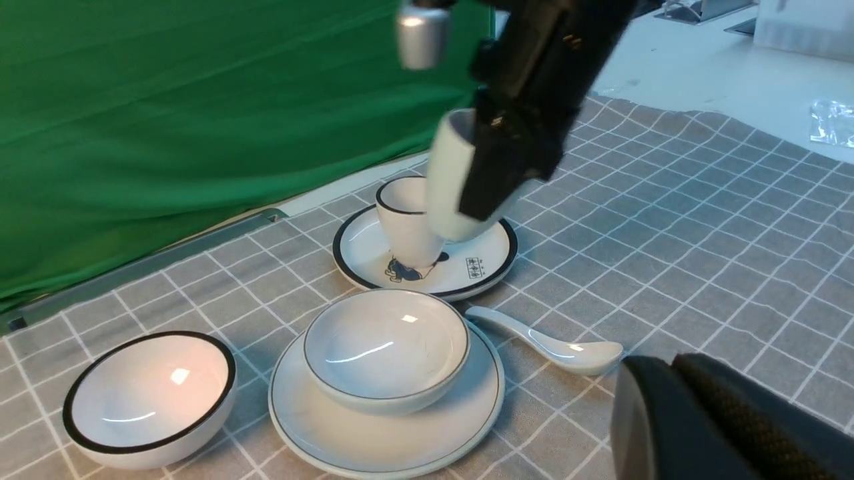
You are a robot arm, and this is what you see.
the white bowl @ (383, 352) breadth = 12.4 cm.
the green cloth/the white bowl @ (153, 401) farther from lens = The green cloth.
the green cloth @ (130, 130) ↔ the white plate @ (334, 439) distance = 37.2 cm.
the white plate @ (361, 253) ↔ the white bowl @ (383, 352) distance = 16.1 cm.
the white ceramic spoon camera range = 49.1 cm.
